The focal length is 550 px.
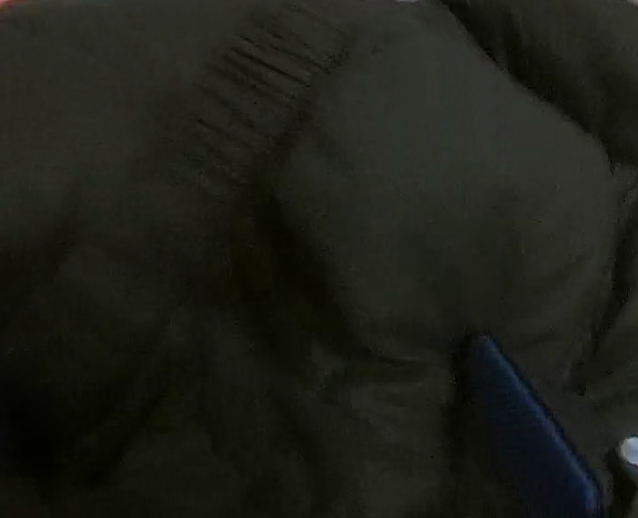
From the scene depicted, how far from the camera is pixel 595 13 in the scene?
0.589ft

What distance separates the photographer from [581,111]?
18.8 cm

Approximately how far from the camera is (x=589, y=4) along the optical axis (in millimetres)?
180

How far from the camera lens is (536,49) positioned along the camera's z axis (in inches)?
7.30

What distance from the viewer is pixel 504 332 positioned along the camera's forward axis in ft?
0.446

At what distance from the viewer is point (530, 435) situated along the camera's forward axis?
92 millimetres
